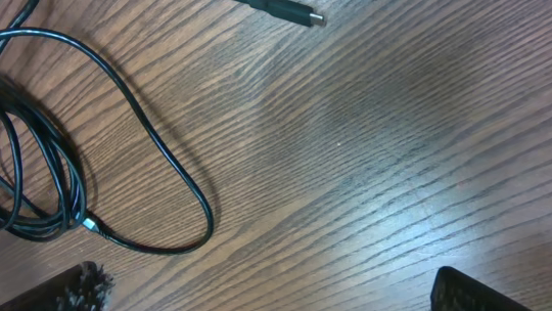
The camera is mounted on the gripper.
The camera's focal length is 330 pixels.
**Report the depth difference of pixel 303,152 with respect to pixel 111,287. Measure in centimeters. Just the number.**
-9.6

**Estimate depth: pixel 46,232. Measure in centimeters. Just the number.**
28.7

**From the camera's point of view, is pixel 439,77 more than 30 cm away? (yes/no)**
no

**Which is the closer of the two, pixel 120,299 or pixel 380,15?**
pixel 380,15

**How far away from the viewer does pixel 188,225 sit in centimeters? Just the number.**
25.4

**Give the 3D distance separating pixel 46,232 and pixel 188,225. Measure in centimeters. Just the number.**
13.9

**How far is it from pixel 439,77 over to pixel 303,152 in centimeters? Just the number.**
8.6

